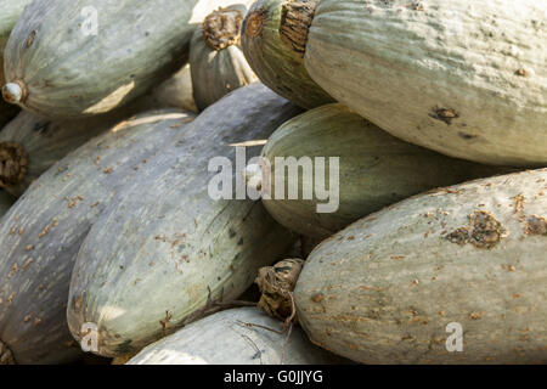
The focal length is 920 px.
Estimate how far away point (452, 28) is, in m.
0.88
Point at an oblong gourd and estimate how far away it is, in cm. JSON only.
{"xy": [179, 231], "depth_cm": 104.5}
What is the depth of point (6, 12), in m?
1.32
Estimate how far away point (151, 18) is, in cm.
123.0
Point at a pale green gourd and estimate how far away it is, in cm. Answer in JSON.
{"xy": [356, 170], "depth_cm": 98.4}
